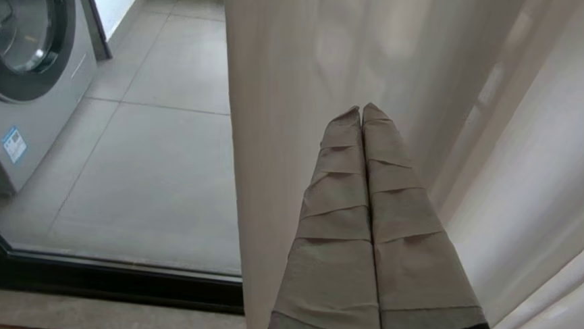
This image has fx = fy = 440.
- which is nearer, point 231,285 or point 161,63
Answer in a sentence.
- Measured from the camera, the closer of point 231,285 and point 161,63 is point 231,285.
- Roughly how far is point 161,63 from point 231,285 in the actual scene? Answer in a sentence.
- The distance of point 161,63 from point 231,285 is about 3.3 feet.
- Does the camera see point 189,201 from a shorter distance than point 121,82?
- yes
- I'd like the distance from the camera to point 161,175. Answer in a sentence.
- The distance from the camera to point 161,175 is 4.7 feet.
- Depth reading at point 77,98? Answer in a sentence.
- Point 77,98 sits 5.1 feet from the camera.
